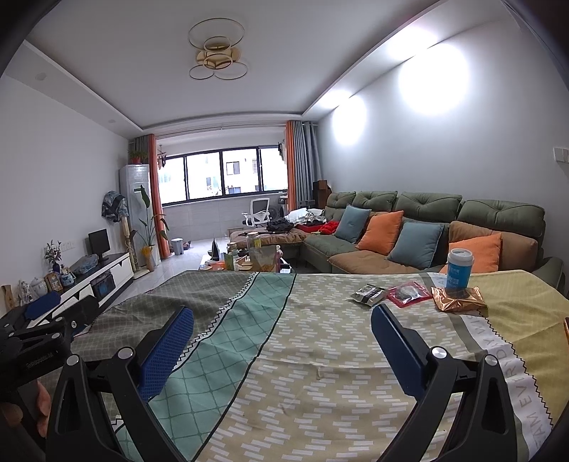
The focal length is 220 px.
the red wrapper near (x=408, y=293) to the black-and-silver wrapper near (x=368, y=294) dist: 7.3 cm.
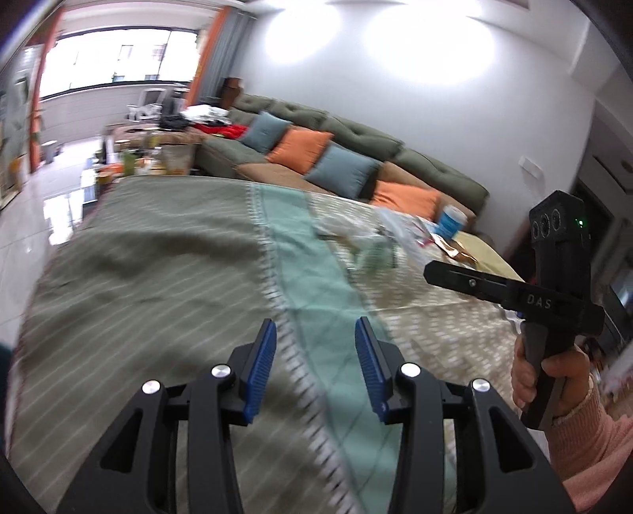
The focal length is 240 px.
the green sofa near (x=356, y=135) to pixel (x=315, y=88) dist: 85.3 cm.
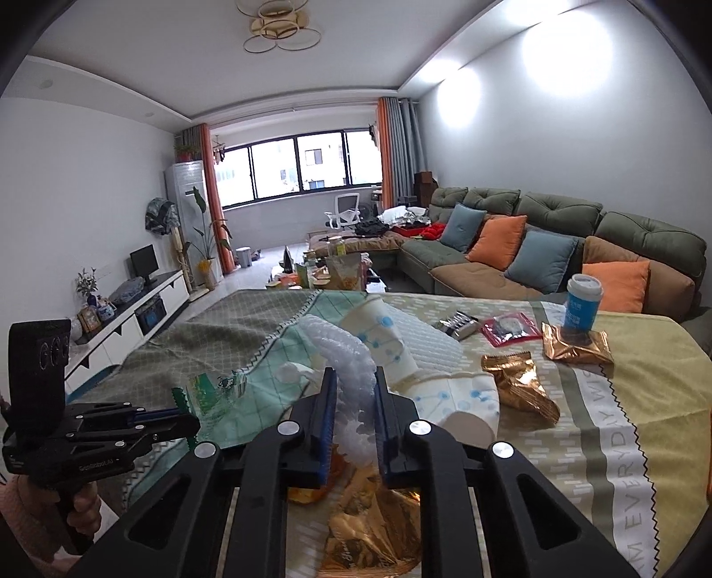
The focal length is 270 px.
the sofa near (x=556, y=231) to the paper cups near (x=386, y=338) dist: 150.2 cm.
